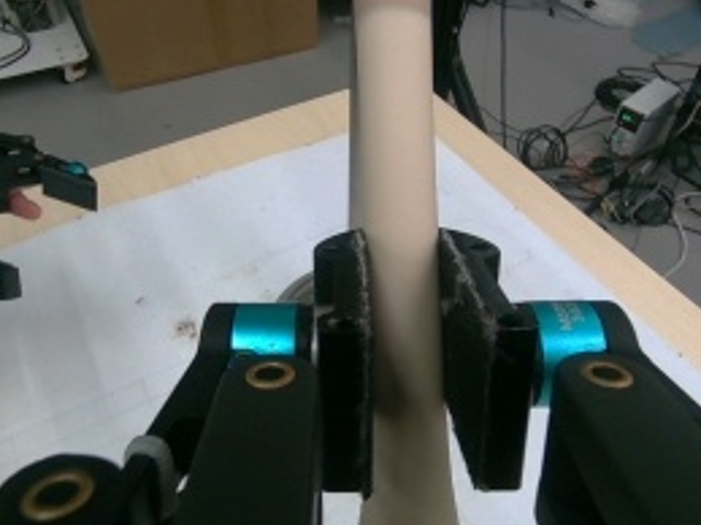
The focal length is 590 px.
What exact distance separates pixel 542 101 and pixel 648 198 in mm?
569

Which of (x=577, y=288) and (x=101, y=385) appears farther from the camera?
(x=577, y=288)

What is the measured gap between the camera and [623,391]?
65 mm

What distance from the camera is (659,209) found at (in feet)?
5.059

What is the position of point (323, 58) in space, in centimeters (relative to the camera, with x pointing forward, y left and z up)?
(208.9, 9.8, 72.8)

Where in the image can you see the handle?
[396, 207]

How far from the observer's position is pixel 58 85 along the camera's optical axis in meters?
1.926

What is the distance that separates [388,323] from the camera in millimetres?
101

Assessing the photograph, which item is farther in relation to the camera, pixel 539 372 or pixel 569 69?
pixel 569 69

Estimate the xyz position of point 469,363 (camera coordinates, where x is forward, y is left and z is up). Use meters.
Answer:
(0.085, -0.017, -0.015)

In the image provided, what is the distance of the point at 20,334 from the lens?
476 millimetres

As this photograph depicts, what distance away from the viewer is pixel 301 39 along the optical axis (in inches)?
82.70

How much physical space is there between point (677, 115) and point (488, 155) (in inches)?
49.22

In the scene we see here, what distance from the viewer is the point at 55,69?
198.9cm

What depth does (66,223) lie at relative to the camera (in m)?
0.565

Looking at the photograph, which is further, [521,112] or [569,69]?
[569,69]

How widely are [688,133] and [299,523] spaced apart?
1.843 meters

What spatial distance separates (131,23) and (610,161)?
1.481 metres
